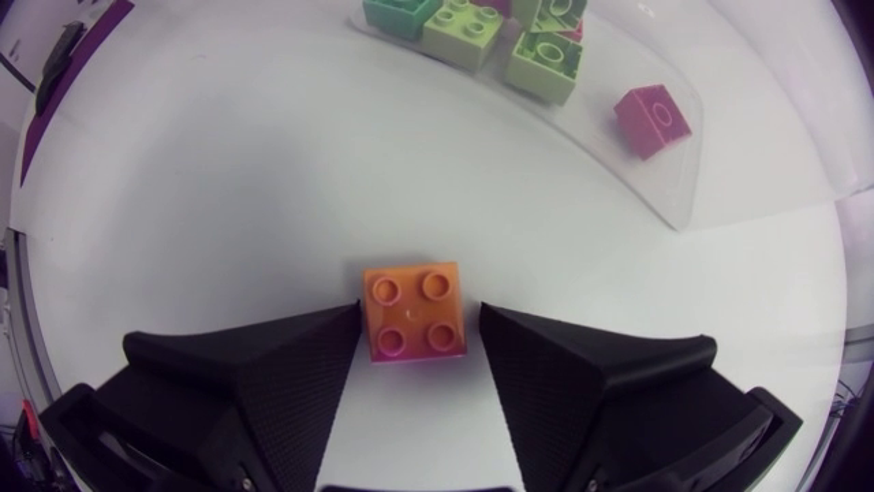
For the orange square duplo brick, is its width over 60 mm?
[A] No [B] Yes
[A]
